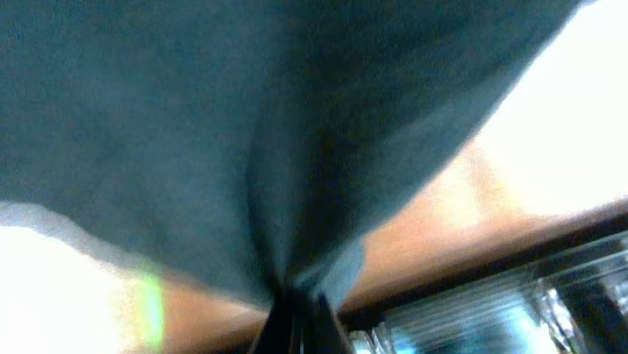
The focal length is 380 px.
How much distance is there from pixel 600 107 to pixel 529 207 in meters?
0.060

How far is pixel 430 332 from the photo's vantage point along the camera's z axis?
0.692 ft

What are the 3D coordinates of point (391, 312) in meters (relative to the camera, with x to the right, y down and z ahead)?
(0.041, 0.072, 0.201)

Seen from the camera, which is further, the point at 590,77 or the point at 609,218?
the point at 609,218

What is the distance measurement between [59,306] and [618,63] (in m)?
0.206

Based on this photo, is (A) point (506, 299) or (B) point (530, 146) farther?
(A) point (506, 299)

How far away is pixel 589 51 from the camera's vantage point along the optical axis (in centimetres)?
10.0

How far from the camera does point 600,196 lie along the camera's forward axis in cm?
17.5

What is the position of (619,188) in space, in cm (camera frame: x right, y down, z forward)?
(13.9, 0.5, 17.3)

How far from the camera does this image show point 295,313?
7.8 cm

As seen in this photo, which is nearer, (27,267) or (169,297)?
(27,267)

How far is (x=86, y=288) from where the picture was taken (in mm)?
139

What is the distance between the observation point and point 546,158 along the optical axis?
0.452ft

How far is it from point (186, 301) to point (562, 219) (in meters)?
0.180

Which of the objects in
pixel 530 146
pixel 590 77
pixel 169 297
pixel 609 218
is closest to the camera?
pixel 590 77

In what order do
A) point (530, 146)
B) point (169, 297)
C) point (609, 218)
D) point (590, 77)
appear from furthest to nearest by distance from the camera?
point (609, 218) → point (169, 297) → point (530, 146) → point (590, 77)

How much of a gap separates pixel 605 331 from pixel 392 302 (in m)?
0.109

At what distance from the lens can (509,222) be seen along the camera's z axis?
0.175 meters

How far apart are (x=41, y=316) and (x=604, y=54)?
21.2 centimetres

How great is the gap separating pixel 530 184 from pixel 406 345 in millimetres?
118

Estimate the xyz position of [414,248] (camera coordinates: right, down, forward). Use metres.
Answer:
(0.045, 0.032, 0.172)

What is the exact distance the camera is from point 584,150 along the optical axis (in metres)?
0.139

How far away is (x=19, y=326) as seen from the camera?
0.151 m
